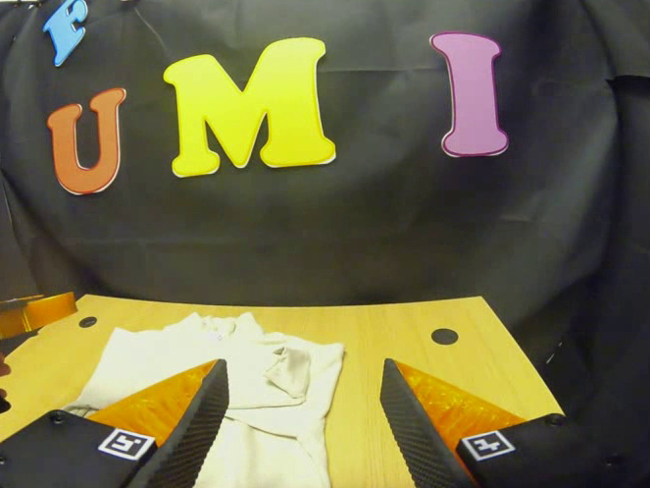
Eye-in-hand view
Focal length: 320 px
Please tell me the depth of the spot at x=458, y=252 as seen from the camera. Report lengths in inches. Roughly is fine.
26 inches.
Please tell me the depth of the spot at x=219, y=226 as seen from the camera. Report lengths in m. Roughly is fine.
0.68 meters.
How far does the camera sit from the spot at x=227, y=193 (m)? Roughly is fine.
0.65 meters.
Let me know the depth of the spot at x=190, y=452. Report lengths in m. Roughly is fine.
0.08 meters.
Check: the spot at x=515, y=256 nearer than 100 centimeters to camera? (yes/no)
Yes.
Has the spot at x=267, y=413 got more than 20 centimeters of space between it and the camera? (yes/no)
Yes.
